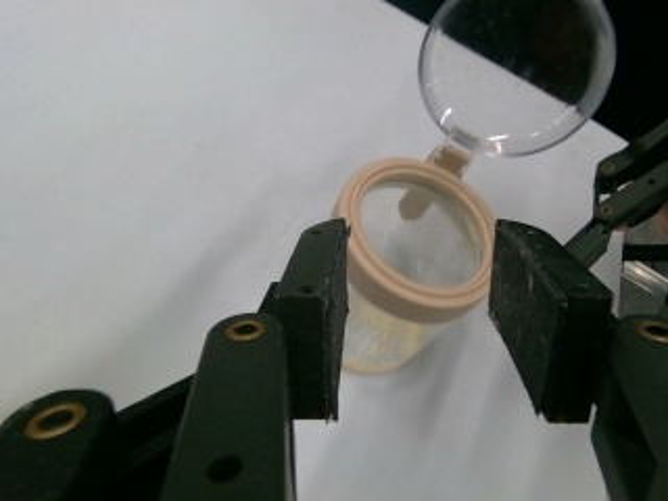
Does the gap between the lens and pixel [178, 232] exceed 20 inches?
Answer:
No
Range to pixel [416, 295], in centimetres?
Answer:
17.9 centimetres
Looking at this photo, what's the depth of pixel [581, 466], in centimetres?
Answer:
25.7 centimetres
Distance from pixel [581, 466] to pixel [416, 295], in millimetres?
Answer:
179 millimetres
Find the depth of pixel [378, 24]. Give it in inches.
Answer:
17.3 inches
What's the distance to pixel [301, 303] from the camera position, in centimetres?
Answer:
7.6 centimetres
